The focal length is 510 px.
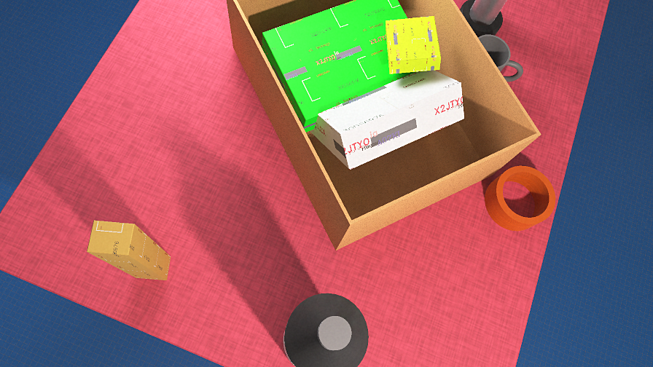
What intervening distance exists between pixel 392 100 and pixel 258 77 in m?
0.216

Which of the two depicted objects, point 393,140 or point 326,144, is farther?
point 326,144

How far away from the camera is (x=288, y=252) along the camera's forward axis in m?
0.793

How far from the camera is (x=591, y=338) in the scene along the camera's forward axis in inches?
56.82

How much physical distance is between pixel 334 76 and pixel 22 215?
1.701 ft

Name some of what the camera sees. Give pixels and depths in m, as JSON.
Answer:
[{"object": "box", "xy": [390, 116], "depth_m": 0.709}]

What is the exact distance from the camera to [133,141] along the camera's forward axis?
827 mm

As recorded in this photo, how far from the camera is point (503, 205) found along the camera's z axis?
798 millimetres

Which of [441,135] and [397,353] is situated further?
[441,135]

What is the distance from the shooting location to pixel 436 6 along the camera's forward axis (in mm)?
803

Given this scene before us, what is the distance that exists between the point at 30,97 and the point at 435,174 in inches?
50.34

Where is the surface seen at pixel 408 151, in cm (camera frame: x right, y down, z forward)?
(13.9, -5.5, 86.3)

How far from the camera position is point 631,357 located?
1437 mm

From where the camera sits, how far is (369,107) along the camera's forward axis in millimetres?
734

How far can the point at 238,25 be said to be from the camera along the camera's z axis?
76.9cm

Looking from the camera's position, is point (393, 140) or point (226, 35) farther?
point (226, 35)

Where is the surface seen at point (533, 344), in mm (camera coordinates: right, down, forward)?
(578, 450, 1424)

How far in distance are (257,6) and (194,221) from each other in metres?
0.357
